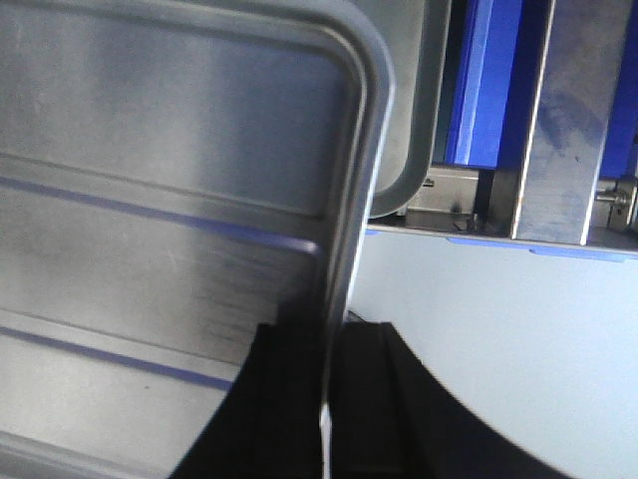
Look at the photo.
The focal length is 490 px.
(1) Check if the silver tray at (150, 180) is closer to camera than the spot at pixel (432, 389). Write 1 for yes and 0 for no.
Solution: 0
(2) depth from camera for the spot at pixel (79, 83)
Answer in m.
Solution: The spot at pixel (79, 83) sits about 0.127 metres away.
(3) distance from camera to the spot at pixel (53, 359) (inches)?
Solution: Approximately 5.8 inches.
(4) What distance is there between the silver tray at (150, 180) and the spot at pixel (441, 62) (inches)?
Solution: 7.1 inches or so.
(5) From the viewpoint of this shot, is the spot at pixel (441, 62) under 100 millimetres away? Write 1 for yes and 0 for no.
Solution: 0
